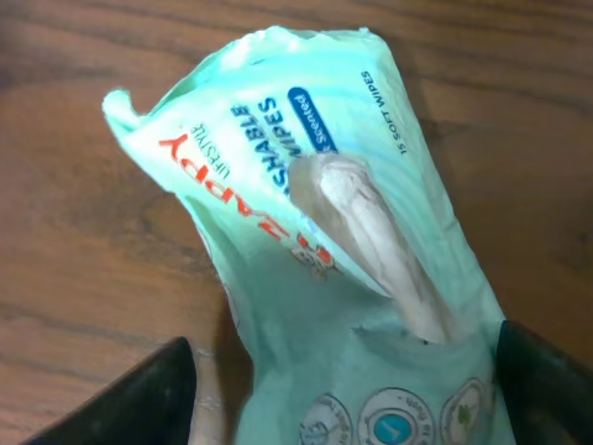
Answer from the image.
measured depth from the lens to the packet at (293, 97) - 83 millimeters
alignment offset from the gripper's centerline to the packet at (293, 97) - Left: 9 millimeters / up: 60 millimeters
